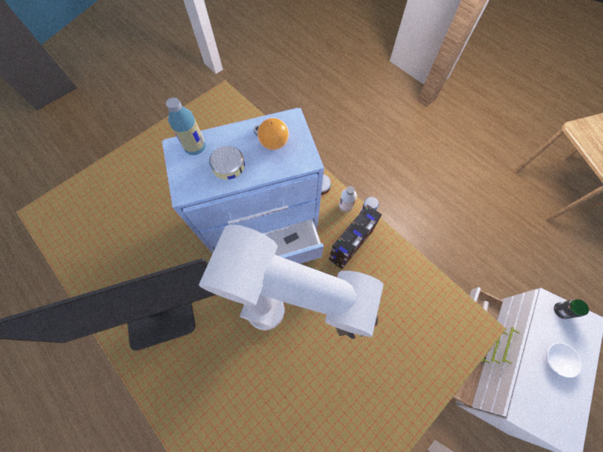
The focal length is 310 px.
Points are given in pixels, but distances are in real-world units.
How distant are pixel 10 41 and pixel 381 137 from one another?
253.2 cm

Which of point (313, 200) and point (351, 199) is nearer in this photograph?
point (313, 200)

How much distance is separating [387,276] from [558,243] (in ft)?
5.01

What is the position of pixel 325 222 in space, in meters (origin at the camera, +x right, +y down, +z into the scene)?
(0.096, -0.013, 1.218)

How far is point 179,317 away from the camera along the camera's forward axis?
1.07 m

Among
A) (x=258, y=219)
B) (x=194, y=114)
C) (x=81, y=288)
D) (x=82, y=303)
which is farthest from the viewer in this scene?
(x=194, y=114)

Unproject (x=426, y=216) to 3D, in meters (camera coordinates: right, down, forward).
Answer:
(0.815, -0.061, 2.023)

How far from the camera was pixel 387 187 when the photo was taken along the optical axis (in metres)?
2.11

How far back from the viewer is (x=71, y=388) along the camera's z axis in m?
1.64

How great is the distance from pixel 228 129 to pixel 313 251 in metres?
0.47

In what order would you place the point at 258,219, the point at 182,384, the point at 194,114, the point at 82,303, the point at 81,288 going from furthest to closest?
the point at 194,114 > the point at 81,288 > the point at 182,384 > the point at 258,219 > the point at 82,303

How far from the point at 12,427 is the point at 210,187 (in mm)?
1840

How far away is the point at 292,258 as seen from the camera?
1.05 meters

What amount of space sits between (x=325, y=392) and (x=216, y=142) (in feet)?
2.71

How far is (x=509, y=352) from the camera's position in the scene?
1.37 m

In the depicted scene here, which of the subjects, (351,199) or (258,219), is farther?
(351,199)

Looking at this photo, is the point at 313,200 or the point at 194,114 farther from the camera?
the point at 194,114

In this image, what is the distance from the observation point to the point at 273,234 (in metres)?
1.18

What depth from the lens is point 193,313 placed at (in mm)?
1082

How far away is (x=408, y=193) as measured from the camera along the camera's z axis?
2088 mm

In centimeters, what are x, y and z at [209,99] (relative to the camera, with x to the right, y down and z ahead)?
(-43.1, -59.4, 146.6)

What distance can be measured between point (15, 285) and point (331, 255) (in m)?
1.98

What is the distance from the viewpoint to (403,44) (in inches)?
93.34
